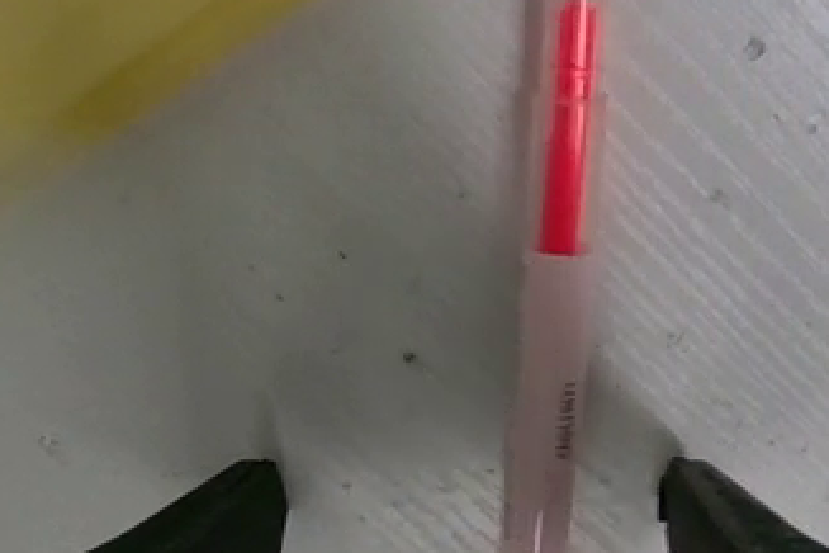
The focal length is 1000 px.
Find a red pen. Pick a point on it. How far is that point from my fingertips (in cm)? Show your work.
Where the fingertips would meet: pixel (472, 470), depth ≈ 14.9 cm
Red pen: pixel (559, 277), depth ≈ 13.8 cm
Ahead = object depth − fingertip depth = 13.8 − 14.9 = -1.1 cm
Right of the fingertips ≈ 1.2 cm
Down from the fingertips ≈ -2.8 cm
Straight-line distance = √(ahead² + right² + down²) = √((-1.1)² + 1.2² + (-2.8)²) = 3.2 cm
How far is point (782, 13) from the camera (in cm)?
12.4
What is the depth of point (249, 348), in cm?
14.3
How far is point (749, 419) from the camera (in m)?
0.15
